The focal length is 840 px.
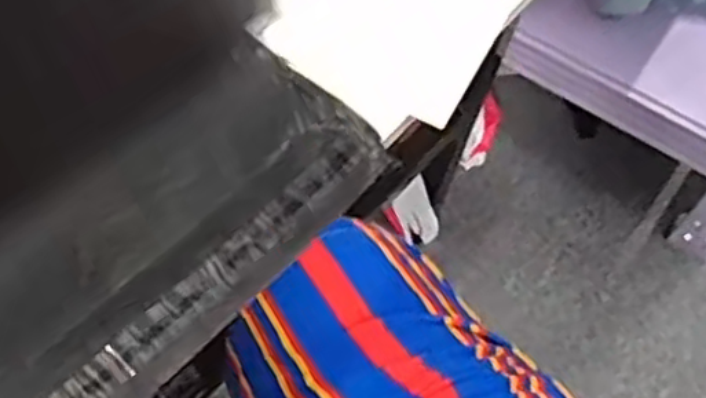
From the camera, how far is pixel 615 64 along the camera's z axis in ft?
3.180

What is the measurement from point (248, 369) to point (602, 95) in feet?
1.834

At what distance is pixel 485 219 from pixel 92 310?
689 millimetres

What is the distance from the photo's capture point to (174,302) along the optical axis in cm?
39.5

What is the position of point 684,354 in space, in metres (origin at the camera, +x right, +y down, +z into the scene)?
(0.355, 0.165, 0.959)

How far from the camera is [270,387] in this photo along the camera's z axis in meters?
0.510

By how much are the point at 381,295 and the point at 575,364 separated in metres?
0.511

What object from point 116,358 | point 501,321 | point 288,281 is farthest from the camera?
point 501,321

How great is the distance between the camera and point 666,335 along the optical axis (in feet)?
3.177

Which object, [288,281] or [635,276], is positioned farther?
[635,276]

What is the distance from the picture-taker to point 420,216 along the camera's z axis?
2.695 feet

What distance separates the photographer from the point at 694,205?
0.983 metres

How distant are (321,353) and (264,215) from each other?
0.117m

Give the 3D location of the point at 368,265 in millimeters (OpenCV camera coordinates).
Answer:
(8, 41, 535)

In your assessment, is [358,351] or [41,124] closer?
[41,124]

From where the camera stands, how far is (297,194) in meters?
0.419

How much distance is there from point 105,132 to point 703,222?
0.771 m

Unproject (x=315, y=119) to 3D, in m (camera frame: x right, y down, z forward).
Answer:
(-0.021, -0.043, 0.446)

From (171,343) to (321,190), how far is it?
0.342 ft

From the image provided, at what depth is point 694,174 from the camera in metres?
0.963

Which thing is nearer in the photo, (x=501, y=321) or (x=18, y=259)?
(x=18, y=259)

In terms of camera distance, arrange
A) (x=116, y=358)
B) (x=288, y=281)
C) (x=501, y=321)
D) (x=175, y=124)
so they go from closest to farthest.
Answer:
(x=116, y=358)
(x=175, y=124)
(x=288, y=281)
(x=501, y=321)

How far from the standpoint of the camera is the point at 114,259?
39.7 centimetres
